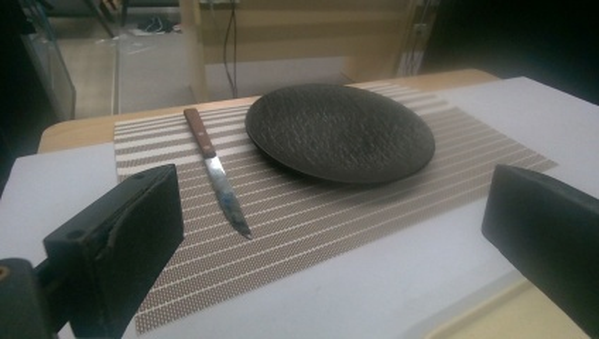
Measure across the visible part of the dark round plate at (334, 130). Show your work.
Physical size ≈ 20.1 cm
Edges: (247, 122), (435, 145)
Apparent size = sqrt((435 - 247)^2 + (145 - 122)^2) = 189 px
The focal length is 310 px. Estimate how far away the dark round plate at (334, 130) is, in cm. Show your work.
Distance from the camera = focal length * physical size / apparent size = 310 * 20.1 / 189 = 33.0 cm
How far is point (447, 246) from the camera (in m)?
0.246
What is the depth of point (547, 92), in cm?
54.8
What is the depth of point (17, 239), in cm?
21.5
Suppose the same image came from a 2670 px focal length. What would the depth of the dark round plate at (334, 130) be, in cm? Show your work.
Distance from the camera = focal length * physical size / apparent size = 2670 * 20.1 / 189 = 284.0 cm
